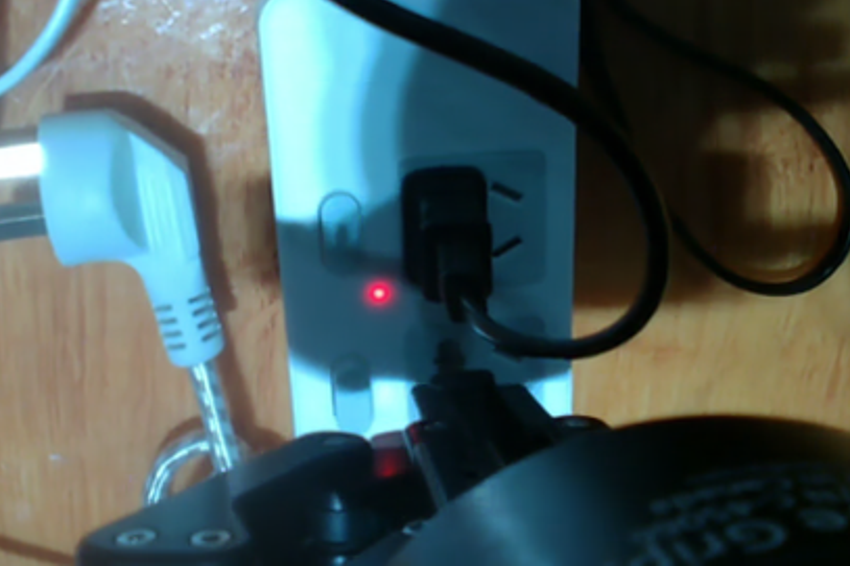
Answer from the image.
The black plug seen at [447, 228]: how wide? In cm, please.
2.0

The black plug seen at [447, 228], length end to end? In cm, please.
3.4

